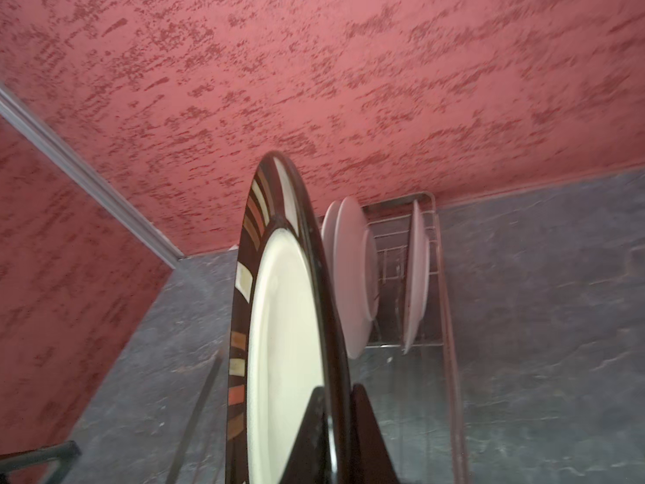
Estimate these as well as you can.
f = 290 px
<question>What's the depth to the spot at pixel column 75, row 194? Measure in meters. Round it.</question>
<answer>The distance between the lens and the spot at pixel column 75, row 194 is 0.74m.</answer>
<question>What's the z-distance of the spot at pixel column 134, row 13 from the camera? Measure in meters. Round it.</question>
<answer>Seen from the camera, the spot at pixel column 134, row 13 lies at a depth of 0.46m.</answer>
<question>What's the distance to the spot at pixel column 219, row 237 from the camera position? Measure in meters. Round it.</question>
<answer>From the lens, the spot at pixel column 219, row 237 is about 0.84m away.</answer>
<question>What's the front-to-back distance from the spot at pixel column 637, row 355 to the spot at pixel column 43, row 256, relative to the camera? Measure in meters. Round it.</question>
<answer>The distance from the camera to the spot at pixel column 43, row 256 exceeds that to the spot at pixel column 637, row 355 by 0.36m.</answer>
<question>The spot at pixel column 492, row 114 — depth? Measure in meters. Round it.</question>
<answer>The estimated depth of the spot at pixel column 492, row 114 from the camera is 0.45m.</answer>
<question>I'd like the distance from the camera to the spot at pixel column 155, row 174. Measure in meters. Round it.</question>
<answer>The scene depth at the spot at pixel column 155, row 174 is 0.71m.</answer>
